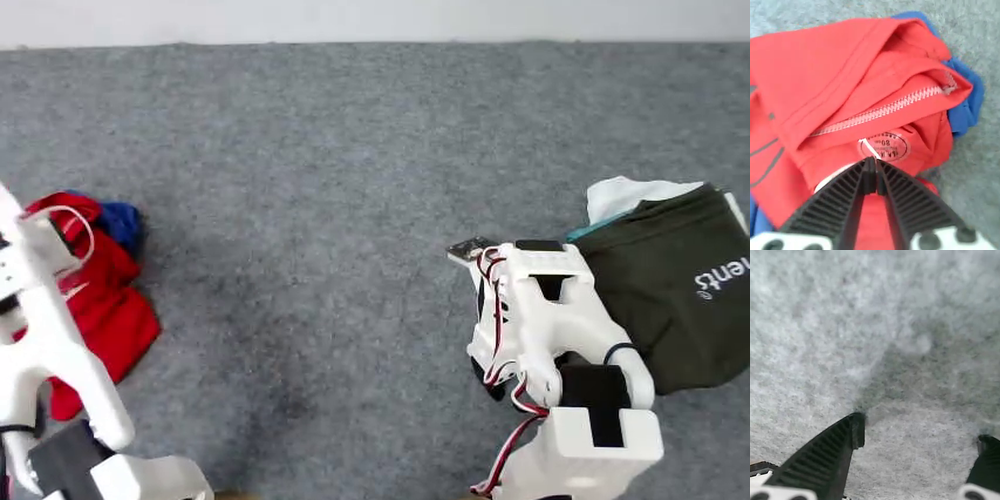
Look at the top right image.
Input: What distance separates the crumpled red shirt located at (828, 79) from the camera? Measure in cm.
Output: 15.5 centimeters
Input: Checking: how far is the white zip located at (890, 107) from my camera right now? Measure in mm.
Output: 145 millimeters
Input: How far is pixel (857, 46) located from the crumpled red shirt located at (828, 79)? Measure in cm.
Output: 2.8 centimeters
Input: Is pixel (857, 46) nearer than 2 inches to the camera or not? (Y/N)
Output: N
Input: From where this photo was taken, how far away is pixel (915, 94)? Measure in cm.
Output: 14.4 centimeters
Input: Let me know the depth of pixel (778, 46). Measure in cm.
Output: 16.1 centimeters
